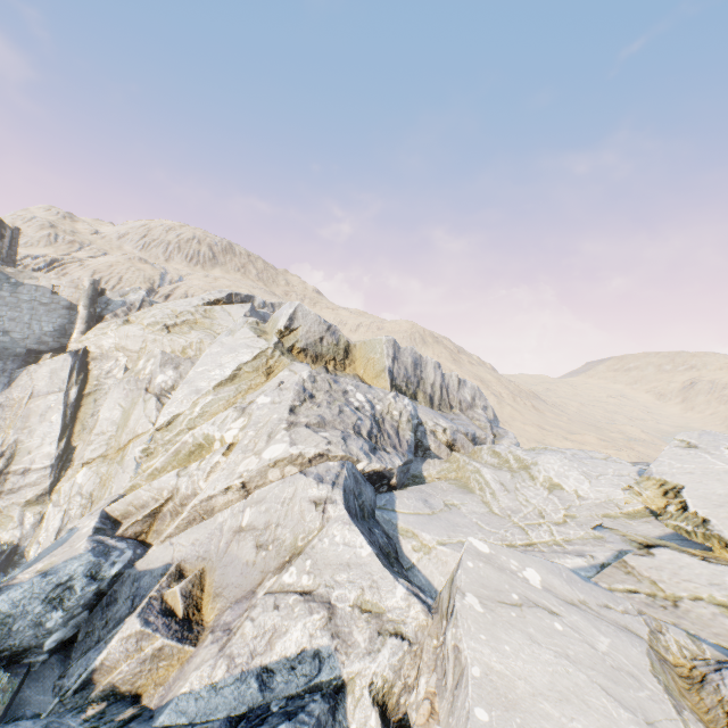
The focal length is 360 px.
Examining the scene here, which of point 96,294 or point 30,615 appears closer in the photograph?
point 30,615

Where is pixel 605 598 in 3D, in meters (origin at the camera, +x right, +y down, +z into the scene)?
(3.68, 3.57, 5.54)

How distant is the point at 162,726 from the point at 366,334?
74.7 meters

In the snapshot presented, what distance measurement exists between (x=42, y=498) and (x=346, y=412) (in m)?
21.8

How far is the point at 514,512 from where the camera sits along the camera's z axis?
10.5 metres

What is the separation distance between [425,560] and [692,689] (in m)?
4.94

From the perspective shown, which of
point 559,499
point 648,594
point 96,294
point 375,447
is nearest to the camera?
point 648,594

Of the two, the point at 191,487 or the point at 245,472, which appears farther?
the point at 191,487

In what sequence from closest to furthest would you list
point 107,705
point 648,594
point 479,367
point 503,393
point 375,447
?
point 107,705 < point 648,594 < point 375,447 < point 503,393 < point 479,367

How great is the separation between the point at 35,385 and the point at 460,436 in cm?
2942

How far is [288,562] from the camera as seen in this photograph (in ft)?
23.8

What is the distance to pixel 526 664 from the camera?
14.0ft

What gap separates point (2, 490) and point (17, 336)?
1183 cm

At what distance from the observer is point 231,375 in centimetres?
2058

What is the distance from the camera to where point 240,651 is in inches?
226

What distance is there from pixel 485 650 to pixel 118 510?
40.7 ft

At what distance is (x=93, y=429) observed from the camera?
79.0 ft

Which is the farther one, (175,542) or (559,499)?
(559,499)

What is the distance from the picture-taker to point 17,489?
22.6 m

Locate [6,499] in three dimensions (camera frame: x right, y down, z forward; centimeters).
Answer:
(-2199, 836, 2238)

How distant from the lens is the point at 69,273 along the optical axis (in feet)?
198

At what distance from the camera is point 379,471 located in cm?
1256

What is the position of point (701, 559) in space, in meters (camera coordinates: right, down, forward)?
(6.78, 3.92, 7.32)
